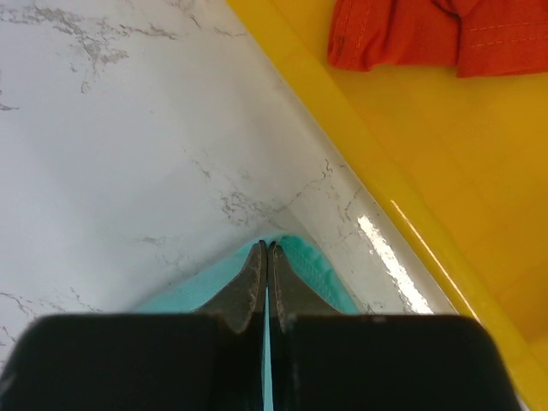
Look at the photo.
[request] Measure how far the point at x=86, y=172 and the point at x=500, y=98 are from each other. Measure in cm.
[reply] 21.7
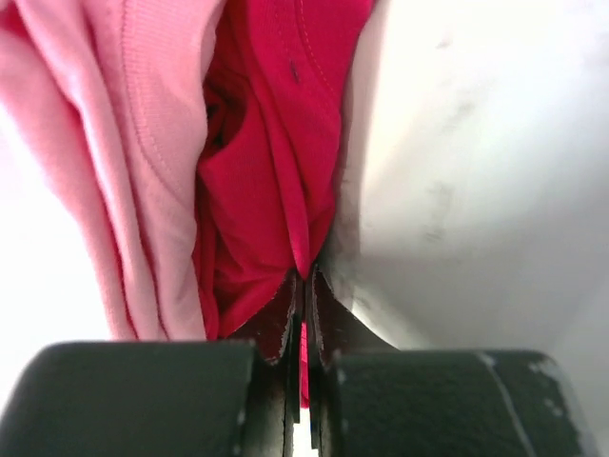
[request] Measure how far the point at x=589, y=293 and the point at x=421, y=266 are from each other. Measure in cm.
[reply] 4.4
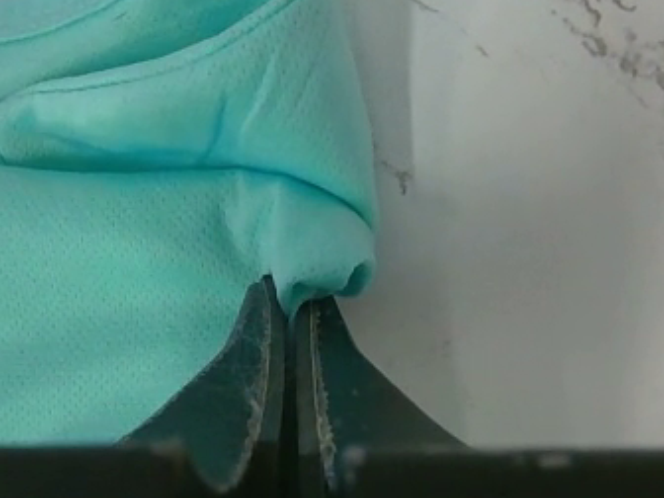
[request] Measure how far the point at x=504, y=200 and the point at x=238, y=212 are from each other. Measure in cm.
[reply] 5.0
